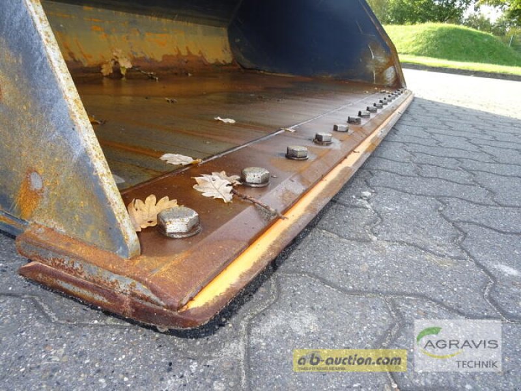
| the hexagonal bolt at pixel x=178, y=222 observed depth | 478 mm |
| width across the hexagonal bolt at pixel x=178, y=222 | 38 mm |
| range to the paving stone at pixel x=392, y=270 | 598 mm |
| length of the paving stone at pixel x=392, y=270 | 216 mm |
